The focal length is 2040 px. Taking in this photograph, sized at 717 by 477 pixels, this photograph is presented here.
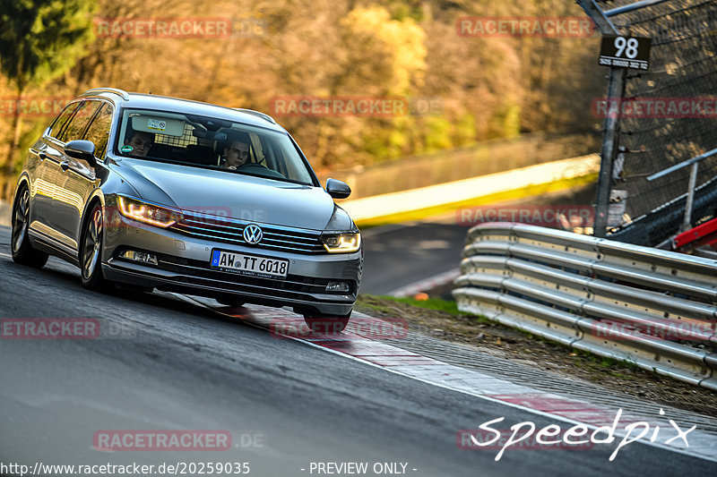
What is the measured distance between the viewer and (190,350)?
44.2ft

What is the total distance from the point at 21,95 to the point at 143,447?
192 ft

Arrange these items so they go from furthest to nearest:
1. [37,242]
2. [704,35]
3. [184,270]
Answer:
[704,35], [37,242], [184,270]

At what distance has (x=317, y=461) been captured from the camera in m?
9.98

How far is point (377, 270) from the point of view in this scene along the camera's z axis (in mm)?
67125

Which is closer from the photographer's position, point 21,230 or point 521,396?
point 521,396

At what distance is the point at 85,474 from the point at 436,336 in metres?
12.0

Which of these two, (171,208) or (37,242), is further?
(37,242)

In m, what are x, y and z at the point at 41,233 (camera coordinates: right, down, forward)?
(-2.95, -0.05, 19.03)

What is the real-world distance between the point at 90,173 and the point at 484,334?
6336 mm

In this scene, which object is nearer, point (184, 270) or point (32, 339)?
point (32, 339)

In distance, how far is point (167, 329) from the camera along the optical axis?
47.9ft

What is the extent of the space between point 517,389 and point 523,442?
3.50 m

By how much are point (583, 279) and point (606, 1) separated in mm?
3596

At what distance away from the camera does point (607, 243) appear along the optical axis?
20484mm

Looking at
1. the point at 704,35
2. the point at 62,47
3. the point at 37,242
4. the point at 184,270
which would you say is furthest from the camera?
the point at 62,47

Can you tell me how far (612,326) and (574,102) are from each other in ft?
170

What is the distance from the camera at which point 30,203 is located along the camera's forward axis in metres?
19.9

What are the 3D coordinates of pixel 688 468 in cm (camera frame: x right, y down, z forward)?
(186, 130, 1155)

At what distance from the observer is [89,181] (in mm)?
17250

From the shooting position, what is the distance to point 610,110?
22344 millimetres

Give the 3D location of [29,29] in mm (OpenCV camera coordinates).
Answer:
(-10641, -6775, 66062)

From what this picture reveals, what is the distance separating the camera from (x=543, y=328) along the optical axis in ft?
71.8
